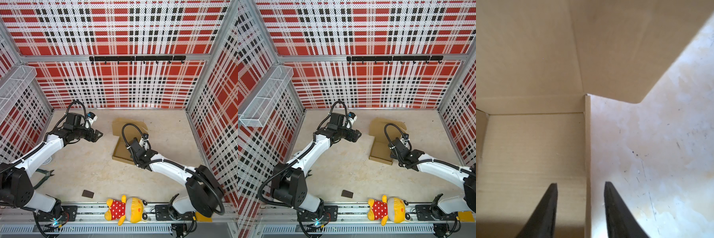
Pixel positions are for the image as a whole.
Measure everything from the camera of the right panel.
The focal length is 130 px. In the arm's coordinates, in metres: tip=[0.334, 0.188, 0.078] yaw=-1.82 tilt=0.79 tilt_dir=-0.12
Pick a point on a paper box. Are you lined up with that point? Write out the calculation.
Paper box: at (530, 144)
Spot straight below the gripper: (585, 180)
Gap right in the image ≈ -0.070 m
Gap up in the image ≈ 0.040 m
Image right, in the arm's axes = (cos(yaw), sin(yaw)) = (cos(-1.82), sin(-1.82)) = (-0.247, -0.969)
Image up, in the arm's axes = (-sin(yaw), cos(yaw)) = (0.969, -0.247)
Move = gap right * image right + gap up * image up = -0.070 * (-0.247, -0.969) + 0.040 * (0.969, -0.247) = (0.056, 0.058) m
Goal = tip + move = (0.334, 0.188) + (0.056, 0.058) = (0.390, 0.246) m
Length of the move = sqrt(0.056^2 + 0.058^2) = 0.081 m
Lined up (within 0.02 m)? 0.081 >= 0.02, so no
